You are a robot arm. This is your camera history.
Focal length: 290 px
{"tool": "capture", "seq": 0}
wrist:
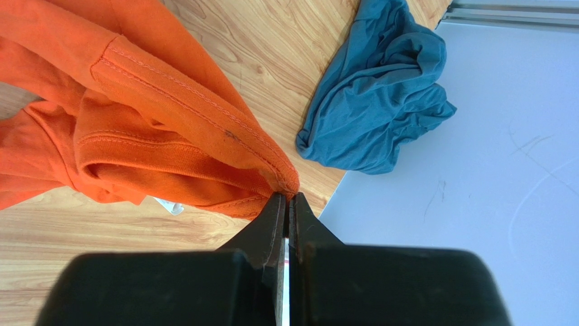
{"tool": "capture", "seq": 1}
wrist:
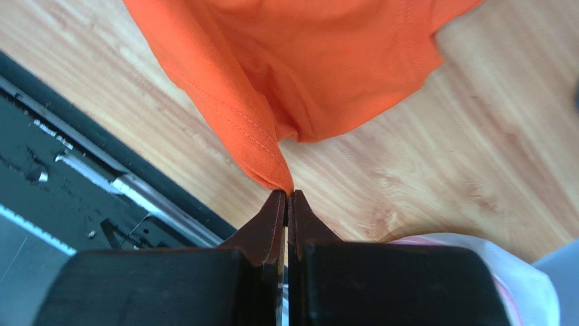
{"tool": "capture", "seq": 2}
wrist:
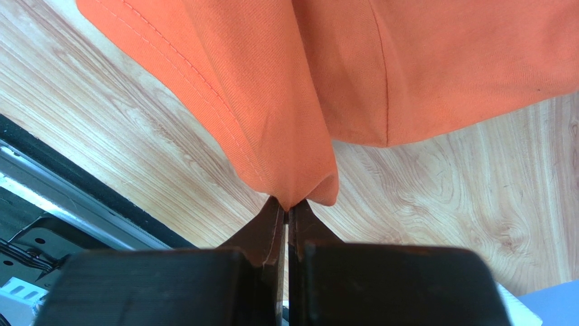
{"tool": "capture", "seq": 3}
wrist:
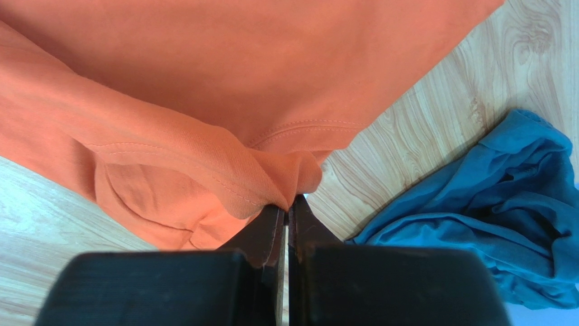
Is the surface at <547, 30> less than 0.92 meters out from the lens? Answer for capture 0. Yes.
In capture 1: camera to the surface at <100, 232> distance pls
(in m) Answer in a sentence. Seen from the camera, the surface at <100, 232> lies at a depth of 0.322 meters.
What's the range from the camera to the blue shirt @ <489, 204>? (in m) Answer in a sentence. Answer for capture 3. The depth of the blue shirt @ <489, 204> is 0.275 meters.
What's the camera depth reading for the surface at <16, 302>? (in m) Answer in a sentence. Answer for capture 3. The surface at <16, 302> lies at roughly 0.268 meters from the camera.
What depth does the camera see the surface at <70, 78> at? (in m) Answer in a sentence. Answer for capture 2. The surface at <70, 78> has a depth from the camera of 0.142 meters.
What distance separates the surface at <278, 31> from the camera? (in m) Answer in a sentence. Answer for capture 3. The z-distance from the camera to the surface at <278, 31> is 0.176 meters.
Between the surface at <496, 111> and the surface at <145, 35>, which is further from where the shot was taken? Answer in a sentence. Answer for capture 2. Given the surface at <145, 35> and the surface at <496, 111>, the farther one from the lens is the surface at <496, 111>.
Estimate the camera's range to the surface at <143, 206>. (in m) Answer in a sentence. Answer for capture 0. From the look of it, the surface at <143, 206> is 0.313 meters from the camera.
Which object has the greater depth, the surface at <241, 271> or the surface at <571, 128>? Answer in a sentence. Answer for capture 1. Depth comparison of the surface at <241, 271> and the surface at <571, 128>: the farther is the surface at <571, 128>.
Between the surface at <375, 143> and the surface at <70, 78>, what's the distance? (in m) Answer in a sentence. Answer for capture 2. Measured in 3D, the distance from the surface at <375, 143> to the surface at <70, 78> is 0.162 meters.
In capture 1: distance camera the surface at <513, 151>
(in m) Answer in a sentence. The range from the camera to the surface at <513, 151> is 0.268 meters.
